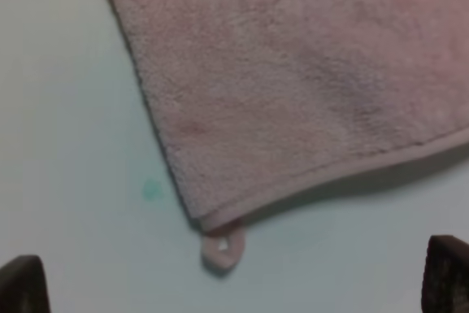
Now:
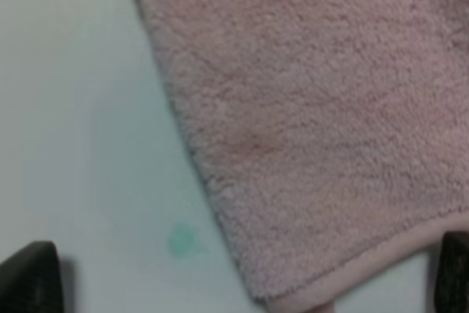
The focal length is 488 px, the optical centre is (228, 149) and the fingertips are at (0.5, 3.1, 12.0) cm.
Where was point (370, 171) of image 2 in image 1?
[260, 146]
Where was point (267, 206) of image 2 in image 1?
[199, 162]
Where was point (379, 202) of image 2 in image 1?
[265, 164]
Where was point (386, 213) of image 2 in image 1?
[269, 170]
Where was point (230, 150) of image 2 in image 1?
[180, 130]
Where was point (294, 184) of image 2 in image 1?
[215, 151]
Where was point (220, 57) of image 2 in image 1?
[177, 77]
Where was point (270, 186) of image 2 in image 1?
[201, 151]
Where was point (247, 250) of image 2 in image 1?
[186, 188]
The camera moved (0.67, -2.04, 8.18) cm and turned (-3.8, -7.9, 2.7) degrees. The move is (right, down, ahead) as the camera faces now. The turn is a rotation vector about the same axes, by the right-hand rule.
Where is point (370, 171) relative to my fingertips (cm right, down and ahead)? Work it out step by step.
In image 1: (260, 146)
Lens distortion: small
Corrected for the turn = (260, 146) rotated by (3.8, 7.9, -2.7) degrees = (328, 110)
Disparity in y = 110 − 171 = -61 px
Pixels from centre = 110 − 149 = -39 px
Depth = (focal length × move down − pixels from centre × move ahead) ÷ disparity = (488 × (-2.04) − (-39) × 8.18) ÷ (-61) = (-995.52 − (-319.02)) ÷ (-61) = -676.5 ÷ (-61) = 11.1 cm
Right of the camera = (x − centre x) × depth ÷ focal length = (370 − 228) × 11.1 ÷ 488 = 3.2 cm
Down from the camera = (y − centre y) × depth ÷ focal length = (171 − 149) × 11.1 ÷ 488 = 0.5 cm
Offset = (right, down, depth) − fingertips = (3.2, 0.5, 11.1) − (0.5, 3.1, 12.0) = (2.7, -2.6, -0.9) cm
If I closed now, would that point be between the fingertips? no
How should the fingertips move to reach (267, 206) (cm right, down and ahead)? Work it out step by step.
In image 1: (199, 162)
Lens distortion: small
Corrected for the turn = (199, 162) rotated by (3.8, 7.9, -2.7) degrees = (266, 129)
Disparity in y = 129 − 206 = -77 px
Pixels from centre = 129 − 149 = -20 px
Depth = (focal length × move down − pixels from centre × move ahead) ÷ disparity = (488 × (-2.04) − (-20) × 8.18) ÷ (-77) = (-995.52 − (-163.6)) ÷ (-77) = -831.92 ÷ (-77) = 10.8 cm
Right of the camera = (x − centre x) × depth ÷ focal length = (267 − 228) × 10.8 ÷ 488 = 0.9 cm
Down from the camera = (y − centre y) × depth ÷ focal length = (206 − 149) × 10.8 ÷ 488 = 1.3 cm
Offset = (right, down, depth) − fingertips = (0.9, 1.3, 10.8) − (0.5, 3.1, 12.0) = (0.4, -1.8, -1.2) cm
If I closed now, would that point be between the fingertips? no
